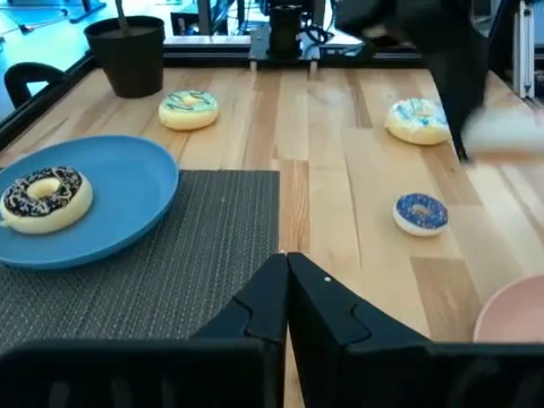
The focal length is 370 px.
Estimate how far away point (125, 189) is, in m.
0.41
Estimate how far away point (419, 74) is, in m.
0.67
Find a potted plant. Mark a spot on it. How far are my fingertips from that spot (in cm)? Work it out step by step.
Where the fingertips would meet: at (289, 272), depth: about 11.0 cm
Potted plant: at (130, 51), depth: about 56.0 cm
Forward = object depth - fingertip depth = 56.0 - 11.0 = 45.0 cm
Right of the fingertips: about -20.1 cm
Down from the fingertips: about -26.0 cm
Distance = sqrt(forward^2 + right^2 + down^2) = sqrt(45.0^2 + (-20.1)^2 + (-26.0)^2) = 55.7 cm
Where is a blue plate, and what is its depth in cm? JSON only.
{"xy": [117, 204], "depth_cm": 39.3}
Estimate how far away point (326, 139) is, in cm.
49.9
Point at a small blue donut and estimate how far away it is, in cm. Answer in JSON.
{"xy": [422, 213], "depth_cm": 35.9}
